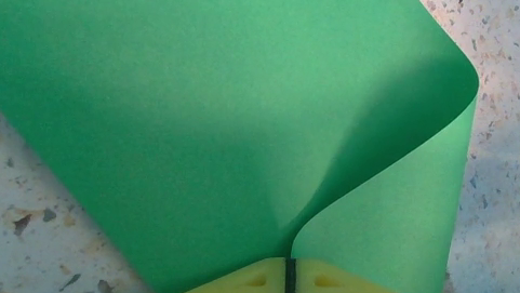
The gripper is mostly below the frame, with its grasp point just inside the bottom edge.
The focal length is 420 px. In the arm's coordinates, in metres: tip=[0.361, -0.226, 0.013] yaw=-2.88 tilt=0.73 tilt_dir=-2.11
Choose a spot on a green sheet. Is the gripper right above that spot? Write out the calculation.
Green sheet: pixel (210, 43)
Going straight down, the gripper lands at: (284, 277)
Gap right in the image: about -0.019 m
Gap up in the image: about 0.051 m
Image right, in the arm's axes = (cos(yaw), sin(yaw)) = (cos(-2.88), sin(-2.88)) = (-0.966, -0.259)
Image up, in the arm's axes = (-sin(yaw), cos(yaw)) = (0.259, -0.966)
Move = gap right * image right + gap up * image up = -0.019 * (-0.966, -0.259) + 0.051 * (0.259, -0.966) = (0.032, -0.044) m
Target = tip + move = (0.361, -0.226) + (0.032, -0.044) = (0.393, -0.270) m
Length of the move = sqrt(0.032^2 + (-0.044)^2) = 0.054 m
Lined up (within 0.02 m)? 0.054 >= 0.02, so no
